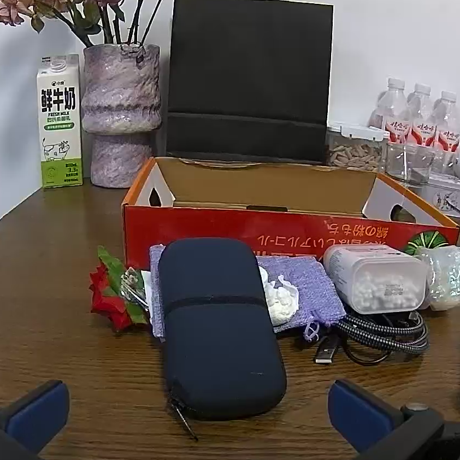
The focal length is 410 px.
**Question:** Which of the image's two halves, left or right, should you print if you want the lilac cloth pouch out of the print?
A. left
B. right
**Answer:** A. left

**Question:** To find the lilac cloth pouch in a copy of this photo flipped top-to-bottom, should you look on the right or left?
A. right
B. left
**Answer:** A. right

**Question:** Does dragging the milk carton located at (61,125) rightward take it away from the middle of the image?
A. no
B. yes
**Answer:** A. no

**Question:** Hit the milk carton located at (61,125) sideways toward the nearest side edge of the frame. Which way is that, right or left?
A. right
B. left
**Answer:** B. left

